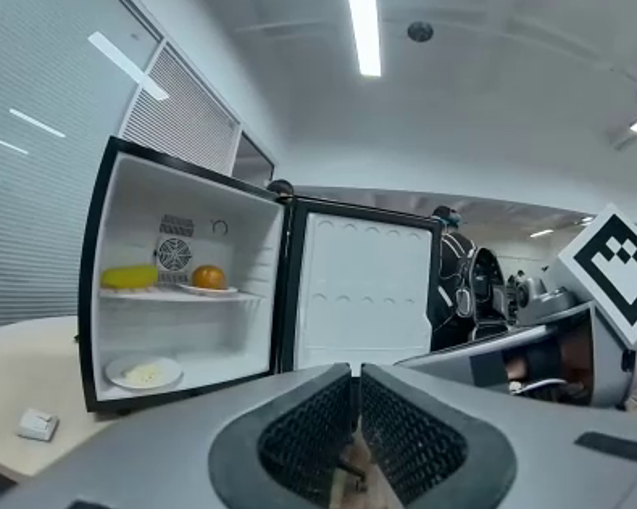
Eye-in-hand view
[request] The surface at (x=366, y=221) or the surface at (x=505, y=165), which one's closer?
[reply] surface at (x=366, y=221)
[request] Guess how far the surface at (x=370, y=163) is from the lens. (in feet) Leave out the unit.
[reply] 9.3
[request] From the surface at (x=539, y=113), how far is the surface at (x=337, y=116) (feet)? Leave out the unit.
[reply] 9.4
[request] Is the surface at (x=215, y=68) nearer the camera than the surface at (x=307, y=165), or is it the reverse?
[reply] surface at (x=215, y=68)
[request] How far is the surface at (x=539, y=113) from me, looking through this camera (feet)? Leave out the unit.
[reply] 7.2
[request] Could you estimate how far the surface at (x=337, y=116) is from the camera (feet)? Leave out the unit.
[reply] 9.6
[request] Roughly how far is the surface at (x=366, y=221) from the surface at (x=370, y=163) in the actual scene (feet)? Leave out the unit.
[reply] 8.2
